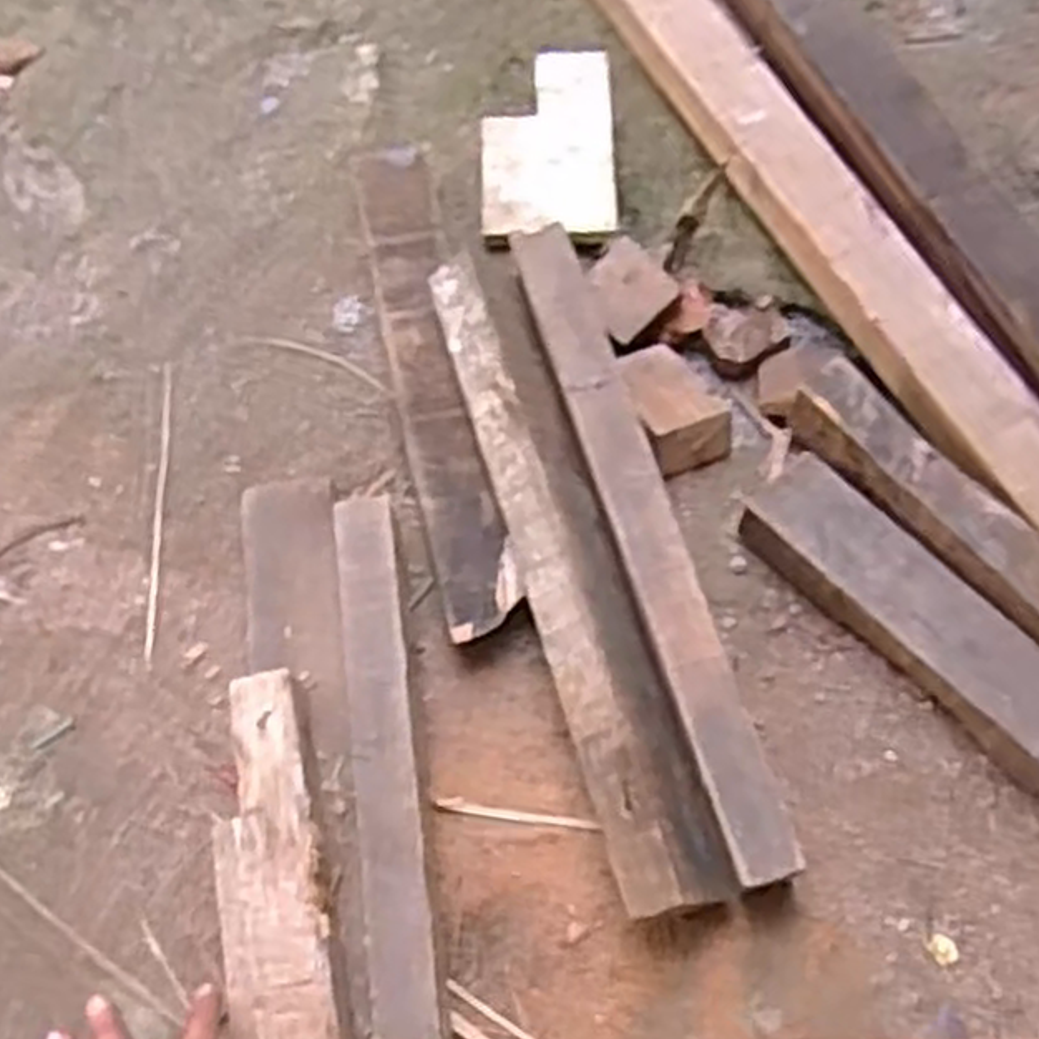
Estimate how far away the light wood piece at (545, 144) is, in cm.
97.3
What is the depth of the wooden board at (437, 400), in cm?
86.3
